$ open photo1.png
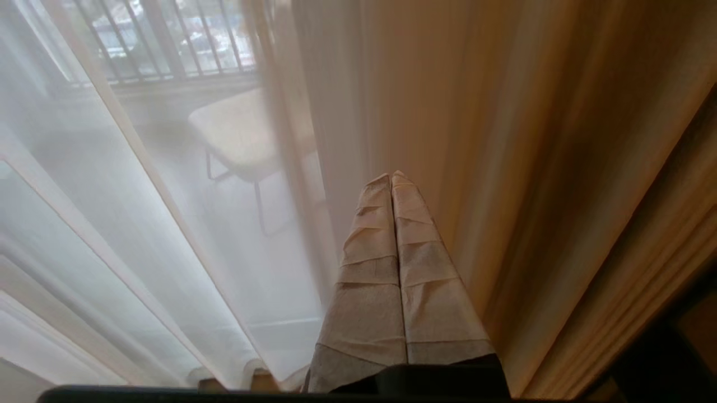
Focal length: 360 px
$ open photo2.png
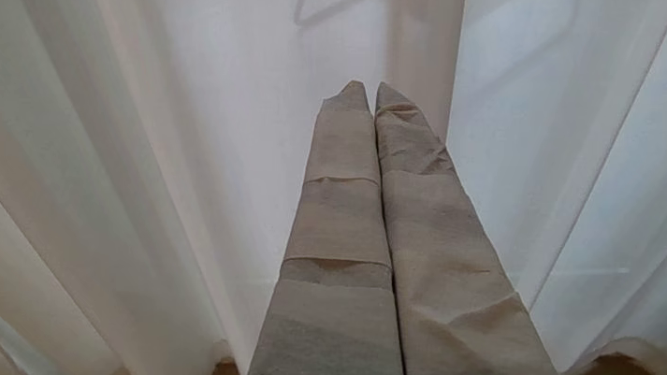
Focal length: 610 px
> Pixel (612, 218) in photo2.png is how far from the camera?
30.3 inches
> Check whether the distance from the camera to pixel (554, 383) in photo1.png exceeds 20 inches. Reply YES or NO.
YES
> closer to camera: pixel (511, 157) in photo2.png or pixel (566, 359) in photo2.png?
Pixel (511, 157) in photo2.png
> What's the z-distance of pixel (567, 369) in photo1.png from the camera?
26.7 inches
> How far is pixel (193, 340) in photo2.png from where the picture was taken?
41.8 inches
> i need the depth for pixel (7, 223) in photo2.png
28.0 inches
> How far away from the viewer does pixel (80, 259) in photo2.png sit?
30.4 inches
